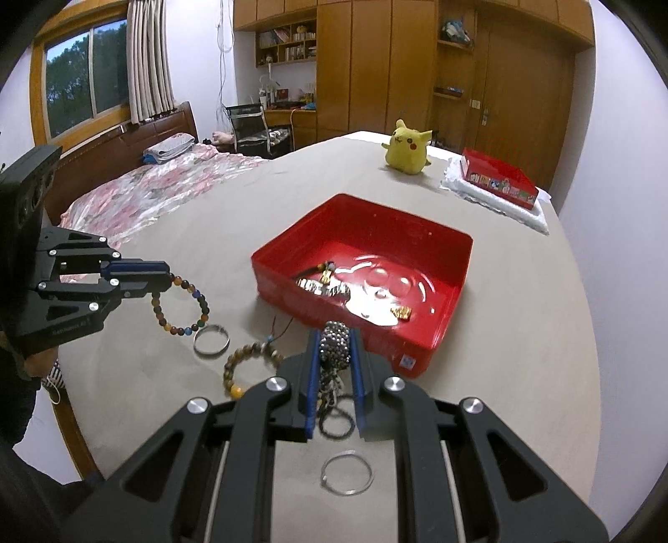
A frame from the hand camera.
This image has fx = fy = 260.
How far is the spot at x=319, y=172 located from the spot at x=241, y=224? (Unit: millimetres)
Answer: 314 millimetres.
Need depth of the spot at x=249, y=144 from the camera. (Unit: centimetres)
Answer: 223.1 centimetres.
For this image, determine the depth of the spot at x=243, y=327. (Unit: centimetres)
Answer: 31.0 centimetres.
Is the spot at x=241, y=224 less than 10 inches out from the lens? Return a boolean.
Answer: False
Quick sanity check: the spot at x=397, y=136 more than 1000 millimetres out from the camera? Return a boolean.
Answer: False
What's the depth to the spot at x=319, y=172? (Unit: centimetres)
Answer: 69.2 centimetres.
